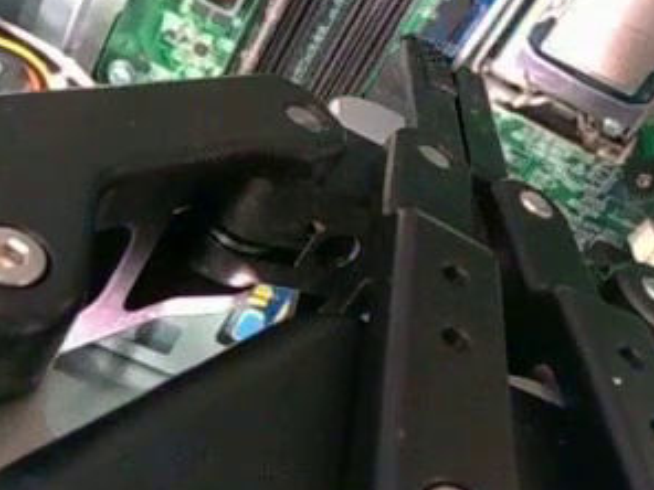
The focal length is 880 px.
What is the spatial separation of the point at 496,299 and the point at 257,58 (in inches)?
5.98

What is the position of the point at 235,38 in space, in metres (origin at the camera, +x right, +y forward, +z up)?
(-0.025, 0.236, 0.057)

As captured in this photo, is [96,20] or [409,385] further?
[96,20]

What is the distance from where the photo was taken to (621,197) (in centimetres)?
26.0

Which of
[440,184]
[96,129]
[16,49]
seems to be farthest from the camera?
[16,49]

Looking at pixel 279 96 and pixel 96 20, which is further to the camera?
pixel 96 20

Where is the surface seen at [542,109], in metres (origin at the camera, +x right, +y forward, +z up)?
(0.060, 0.240, 0.038)

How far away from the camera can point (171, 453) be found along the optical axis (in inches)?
2.77

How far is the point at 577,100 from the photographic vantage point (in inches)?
9.30

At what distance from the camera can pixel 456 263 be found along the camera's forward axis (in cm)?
9.7

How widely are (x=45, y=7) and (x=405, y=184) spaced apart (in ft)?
0.543

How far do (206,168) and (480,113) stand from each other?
6.6 cm

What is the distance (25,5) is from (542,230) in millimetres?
188

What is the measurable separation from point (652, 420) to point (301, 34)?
163 millimetres

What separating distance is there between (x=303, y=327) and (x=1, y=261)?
1.18 inches

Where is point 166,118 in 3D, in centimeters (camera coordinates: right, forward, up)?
(-1.9, 10.2, 1.5)

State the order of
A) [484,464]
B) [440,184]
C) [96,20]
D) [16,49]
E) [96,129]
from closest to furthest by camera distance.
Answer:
[484,464]
[96,129]
[440,184]
[16,49]
[96,20]

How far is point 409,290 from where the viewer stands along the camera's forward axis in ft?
0.291

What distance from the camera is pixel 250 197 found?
11.0 cm

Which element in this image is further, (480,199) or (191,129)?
(480,199)

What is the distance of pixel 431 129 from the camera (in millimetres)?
138

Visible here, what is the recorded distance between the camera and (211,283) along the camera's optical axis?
0.114m

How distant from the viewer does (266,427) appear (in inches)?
3.02
